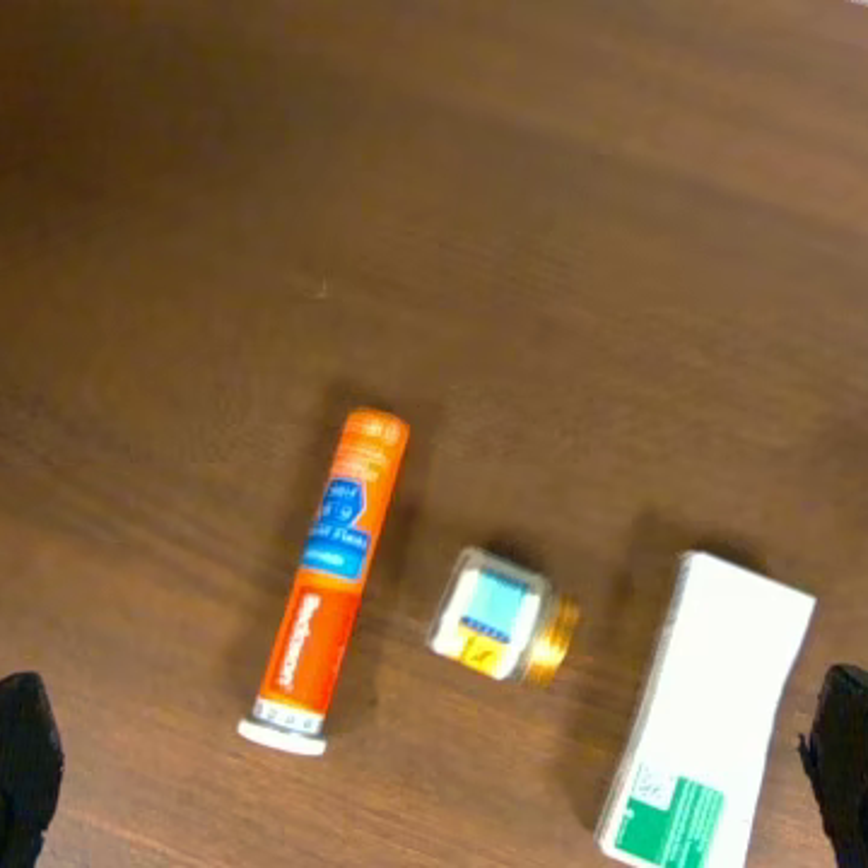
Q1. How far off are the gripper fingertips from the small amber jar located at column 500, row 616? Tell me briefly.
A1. Looks like 20.9 cm.

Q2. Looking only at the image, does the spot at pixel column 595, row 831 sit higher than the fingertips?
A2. No.

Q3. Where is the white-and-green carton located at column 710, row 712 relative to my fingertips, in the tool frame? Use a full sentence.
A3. The gripper should go 10.3 cm to the right, 15.6 cm down and 15.3 cm forward.

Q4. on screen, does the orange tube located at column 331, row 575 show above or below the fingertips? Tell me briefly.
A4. The orange tube located at column 331, row 575 appears above the fingertips in the shot.

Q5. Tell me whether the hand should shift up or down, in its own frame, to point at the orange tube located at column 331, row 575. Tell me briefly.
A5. You'd move down.

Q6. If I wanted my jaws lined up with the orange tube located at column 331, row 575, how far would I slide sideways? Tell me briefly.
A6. Maybe 4.4 cm to the left.

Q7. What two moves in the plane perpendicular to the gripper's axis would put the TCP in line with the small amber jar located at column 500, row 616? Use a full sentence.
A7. It's 2.2 cm to the right and 12.2 cm down in the gripper's frame.

